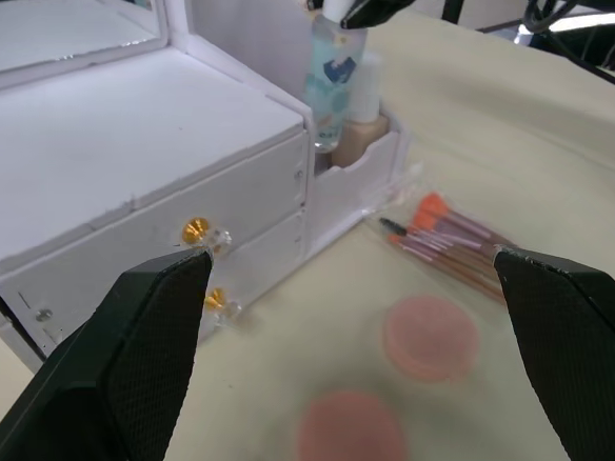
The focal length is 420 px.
what is distance of the spot at (285, 458) to the camera
Use inches. Reply in plain English. About 8.1 inches from the camera.
Report the depth value at the spot at (365, 349). Use inches. Reply in plain English. That's 9.9 inches.
What's the camera's distance to the spot at (130, 234)? Use inches. Reply in plain English. Its depth is about 6.6 inches.
Could you estimate how far the spot at (379, 216) is from the camera? Use inches. Reply in plain English. It's 13.4 inches away.
From this vantage point, how far off is the spot at (41, 99)? Use inches. Reply in plain English. 8.5 inches, roughly.
Give me the depth of the spot at (103, 81). Use inches. Reply in plain English. The depth is 9.2 inches.
camera to the spot at (225, 83) distance pls
Use inches. Reply in plain English. 9.5 inches or so.
